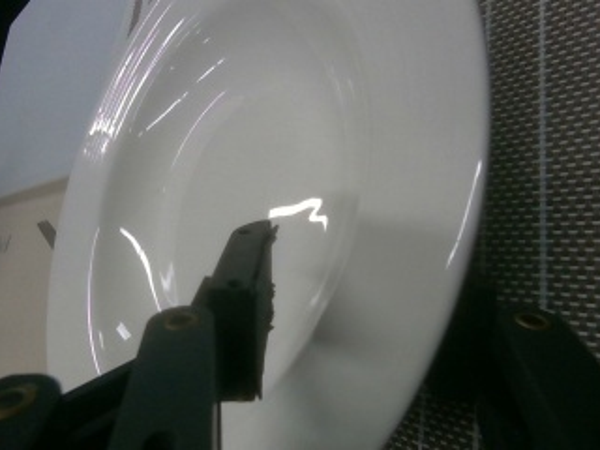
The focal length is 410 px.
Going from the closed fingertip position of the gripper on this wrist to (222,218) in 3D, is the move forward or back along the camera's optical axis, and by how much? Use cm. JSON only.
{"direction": "forward", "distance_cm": 5.8}

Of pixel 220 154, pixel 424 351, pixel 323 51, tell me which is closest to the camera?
pixel 424 351

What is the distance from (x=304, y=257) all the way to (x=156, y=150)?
10.6 cm

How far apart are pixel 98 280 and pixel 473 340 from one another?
165 millimetres

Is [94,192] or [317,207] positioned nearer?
[317,207]

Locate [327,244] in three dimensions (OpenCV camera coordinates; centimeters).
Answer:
(0.8, 0.5, 11.4)

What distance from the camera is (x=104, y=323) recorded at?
0.179 m

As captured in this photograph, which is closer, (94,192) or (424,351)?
(424,351)

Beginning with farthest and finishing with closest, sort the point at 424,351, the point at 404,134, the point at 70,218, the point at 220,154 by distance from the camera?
the point at 70,218 → the point at 220,154 → the point at 404,134 → the point at 424,351

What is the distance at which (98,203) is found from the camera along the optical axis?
0.194 metres

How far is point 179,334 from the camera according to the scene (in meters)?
0.065

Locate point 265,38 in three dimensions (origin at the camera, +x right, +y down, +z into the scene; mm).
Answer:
(-14, -73, 159)

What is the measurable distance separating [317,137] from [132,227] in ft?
0.366

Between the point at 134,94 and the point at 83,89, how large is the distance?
25.0cm

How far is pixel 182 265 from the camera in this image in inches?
7.08

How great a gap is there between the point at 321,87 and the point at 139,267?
4.67 inches

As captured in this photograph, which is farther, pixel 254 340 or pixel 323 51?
pixel 323 51

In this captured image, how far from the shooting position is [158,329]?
0.067 meters

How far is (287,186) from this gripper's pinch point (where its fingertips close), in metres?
0.036

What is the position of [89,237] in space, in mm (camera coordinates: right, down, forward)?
(-101, 6, 193)

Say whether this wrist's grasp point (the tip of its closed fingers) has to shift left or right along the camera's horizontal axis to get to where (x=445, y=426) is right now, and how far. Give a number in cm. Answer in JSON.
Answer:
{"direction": "right", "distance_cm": 2.6}

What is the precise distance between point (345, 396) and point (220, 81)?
5.51 inches

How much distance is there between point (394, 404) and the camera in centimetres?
7.8

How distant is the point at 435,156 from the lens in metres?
0.082

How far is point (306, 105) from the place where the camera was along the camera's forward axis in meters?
0.135

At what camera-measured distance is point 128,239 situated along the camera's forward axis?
0.628 ft

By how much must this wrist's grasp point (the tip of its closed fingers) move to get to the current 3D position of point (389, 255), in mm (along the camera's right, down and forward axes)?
(9, -1, -36)
